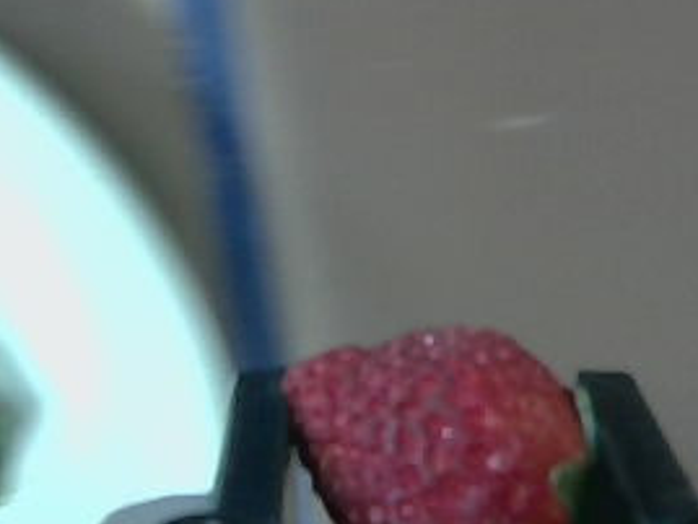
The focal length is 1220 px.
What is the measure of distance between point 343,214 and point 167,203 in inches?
1.22

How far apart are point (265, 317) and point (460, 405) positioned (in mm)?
96

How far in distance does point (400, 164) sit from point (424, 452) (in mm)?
80

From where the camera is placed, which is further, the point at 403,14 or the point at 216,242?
the point at 216,242

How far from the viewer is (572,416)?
0.445 feet

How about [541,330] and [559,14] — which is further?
[541,330]

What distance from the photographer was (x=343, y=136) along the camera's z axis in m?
0.200

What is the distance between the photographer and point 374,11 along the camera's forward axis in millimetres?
187

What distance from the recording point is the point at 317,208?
208 millimetres

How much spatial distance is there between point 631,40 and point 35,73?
9.7 centimetres

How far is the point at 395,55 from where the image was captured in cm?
19.1

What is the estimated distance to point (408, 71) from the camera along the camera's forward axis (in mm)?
192

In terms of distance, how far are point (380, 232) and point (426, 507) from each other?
85 mm

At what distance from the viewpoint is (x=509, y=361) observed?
136 millimetres

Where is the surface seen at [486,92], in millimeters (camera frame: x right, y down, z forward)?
(22, -27, 192)

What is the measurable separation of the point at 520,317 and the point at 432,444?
8.8 cm

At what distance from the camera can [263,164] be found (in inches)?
8.07

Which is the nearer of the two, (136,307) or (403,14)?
(403,14)

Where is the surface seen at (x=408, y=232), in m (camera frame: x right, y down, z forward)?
(0.010, -0.005, 0.209)

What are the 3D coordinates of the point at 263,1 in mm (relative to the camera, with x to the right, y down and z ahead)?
(-13, -41, 188)

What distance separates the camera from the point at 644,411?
14.1 cm
